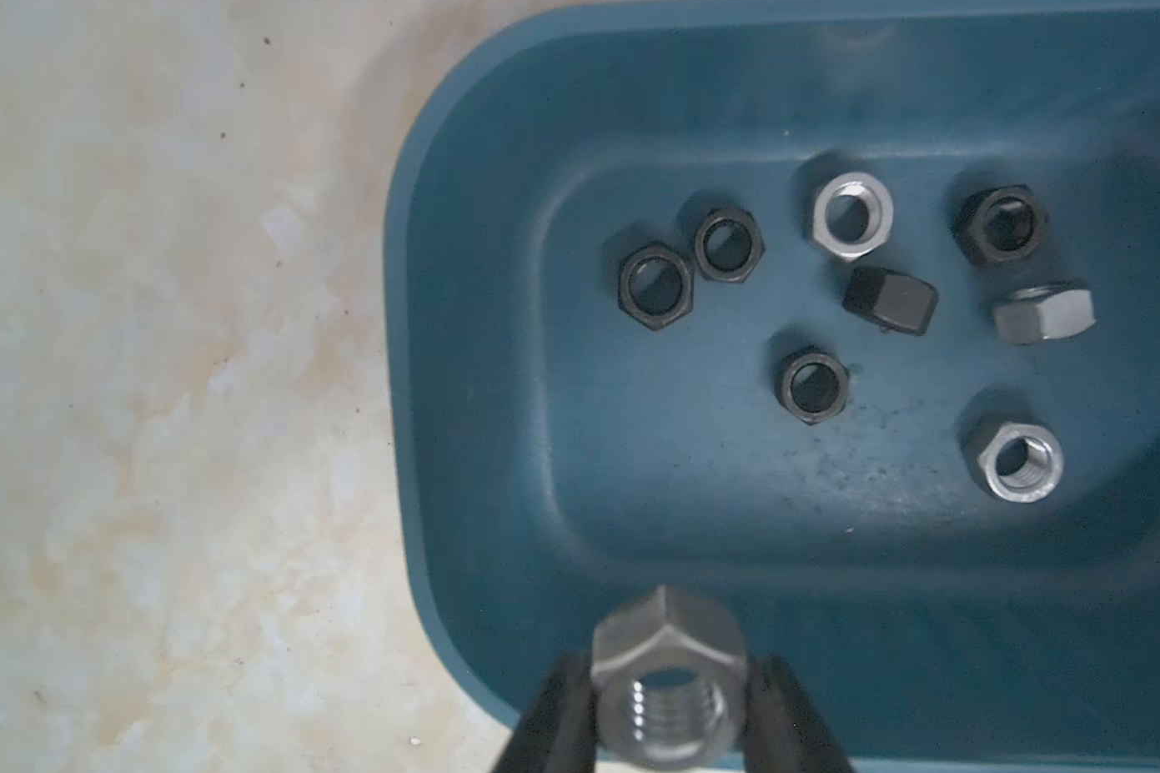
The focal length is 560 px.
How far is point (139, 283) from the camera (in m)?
0.198
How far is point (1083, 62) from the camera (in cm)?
12.6
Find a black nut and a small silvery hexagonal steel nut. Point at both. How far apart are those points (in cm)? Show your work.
Black nut: at (997, 220), depth ≈ 16.9 cm
Small silvery hexagonal steel nut: at (670, 665), depth ≈ 8.5 cm
Offset across the image ≈ 13.0 cm
Depth offset = 16.9 − 8.5 = 8.4 cm
Straight-line distance = √(offset across the image² + depth offset²) = √(13.0² + 8.4²) = 15.5 cm
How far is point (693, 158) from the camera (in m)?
0.174
